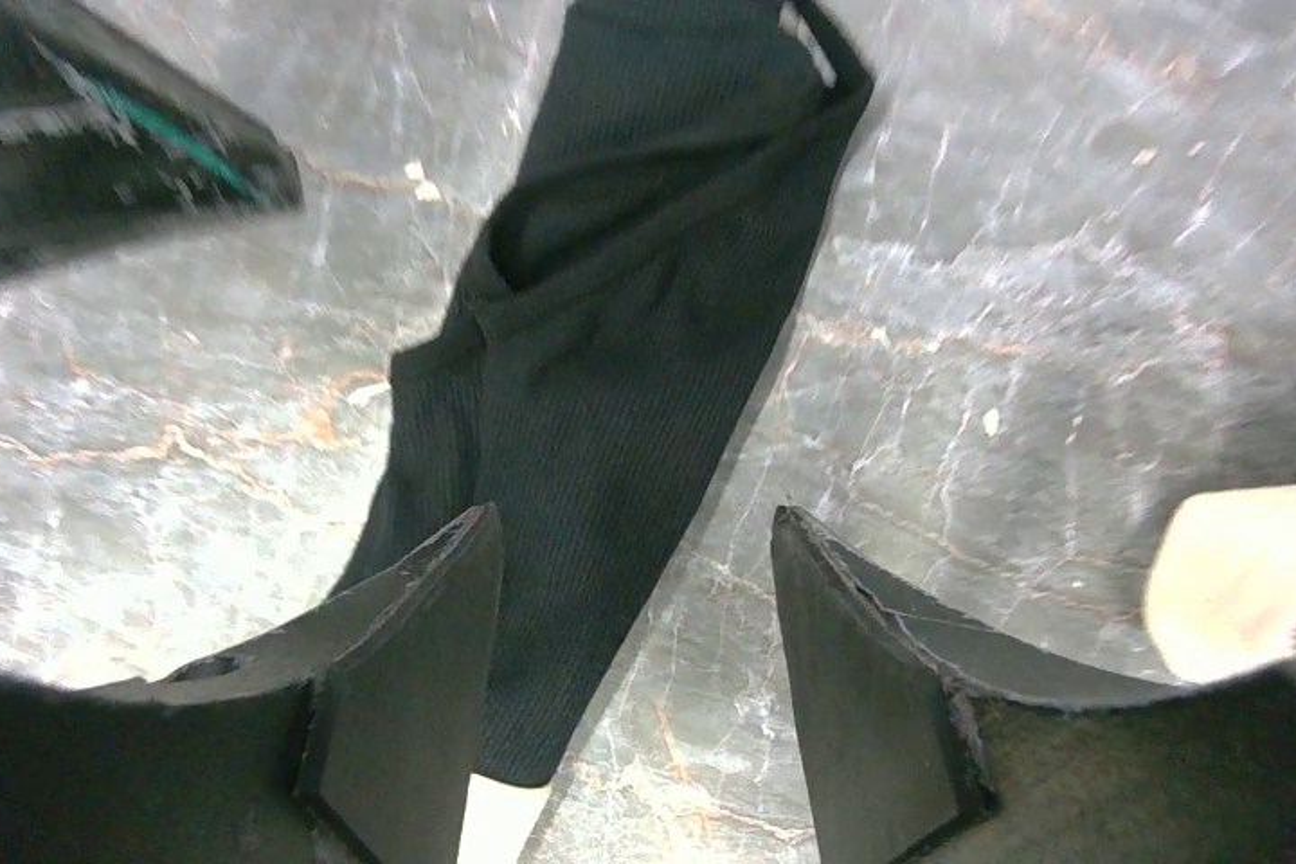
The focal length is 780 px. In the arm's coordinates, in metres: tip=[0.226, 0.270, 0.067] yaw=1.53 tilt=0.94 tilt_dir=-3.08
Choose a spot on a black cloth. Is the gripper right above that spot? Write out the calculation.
Black cloth: at (571, 395)
Where the gripper would land: (659, 512)
Offset right in the image: about -0.020 m
Offset up in the image: about 0.028 m
Image right, in the arm's axes = (cos(yaw), sin(yaw)) = (cos(1.53), sin(1.53)) = (0.041, 0.999)
Image up, in the arm's axes = (-sin(yaw), cos(yaw)) = (-0.999, 0.041)
Move = offset right * image right + offset up * image up = -0.020 * (0.041, 0.999) + 0.028 * (-0.999, 0.041) = (-0.029, -0.019) m
New position = tip + move = (0.226, 0.270) + (-0.029, -0.019) = (0.197, 0.251) m
Length of the move = sqrt((-0.029)^2 + (-0.019)^2) = 0.035 m
Lined up (within 0.02 m)? 0.035 >= 0.02, so no
